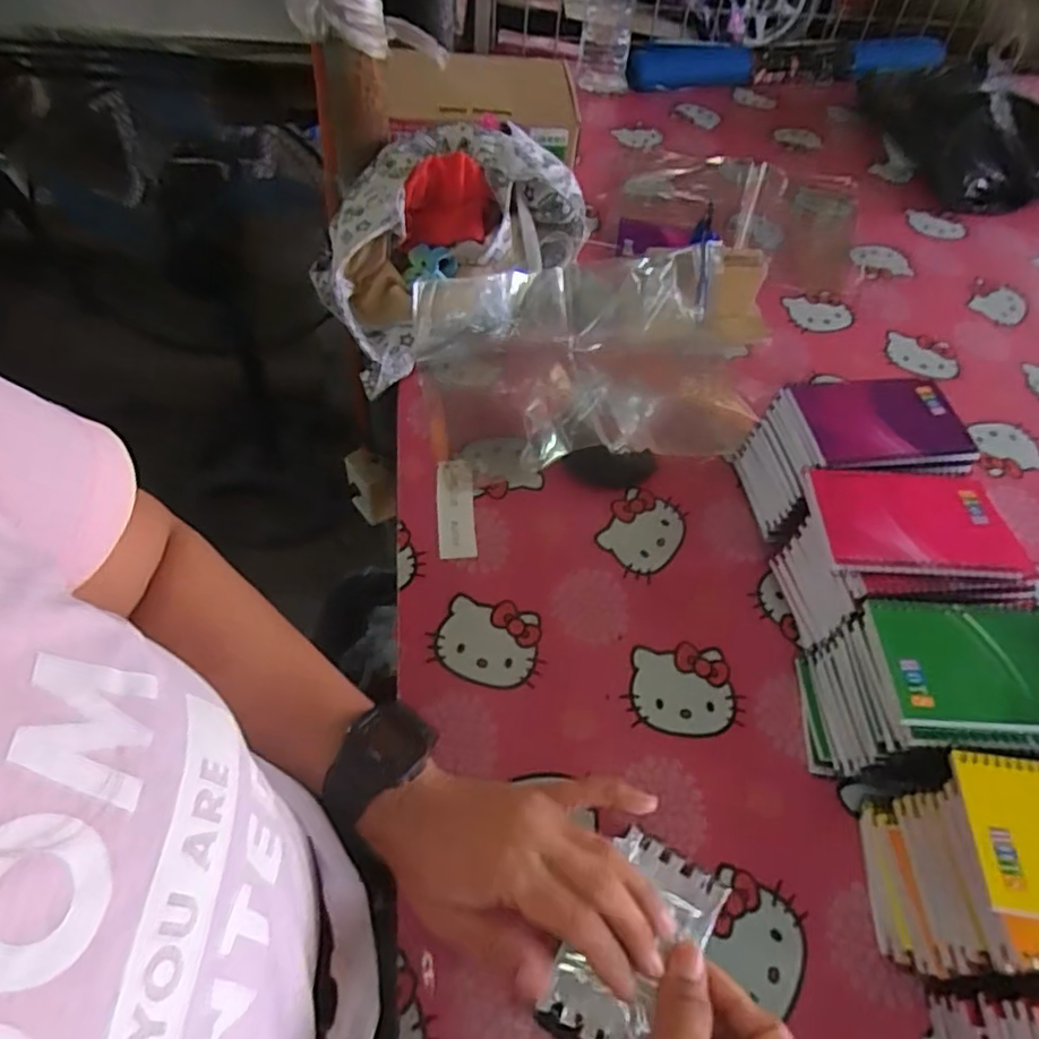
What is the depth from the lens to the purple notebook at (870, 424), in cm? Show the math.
Edge pixels: (785, 391), (975, 460)
Real size parallel to the image plane ≈ 16.0 cm
Size in pixels = √((975 − 785)² + (460 − 391)²) = 202 px
Focal length ≈ 680 px
Distance = focal length × real size / size in pixels = 680 × 16.0 / 202 = 53.9 cm
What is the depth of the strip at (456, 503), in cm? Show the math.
Edge pixels: (452, 460), (458, 560)
Real size parallel to the image plane ≈ 9.0 cm
Size in pixels = √((458 − 452)² + (560 − 460)²) = 100 px
Distance = focal length × real size / size in pixels = 680 × 9.0 / 100 = 61.2 cm
